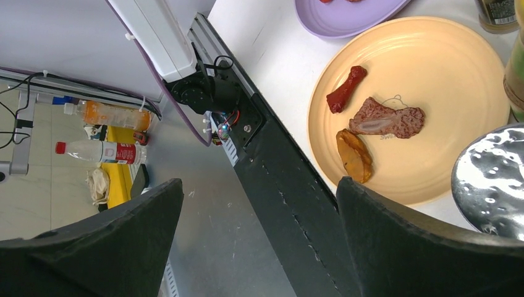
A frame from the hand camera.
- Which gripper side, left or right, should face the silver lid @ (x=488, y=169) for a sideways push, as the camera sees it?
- Right.
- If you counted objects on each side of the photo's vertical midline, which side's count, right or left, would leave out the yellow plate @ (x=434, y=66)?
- Left.
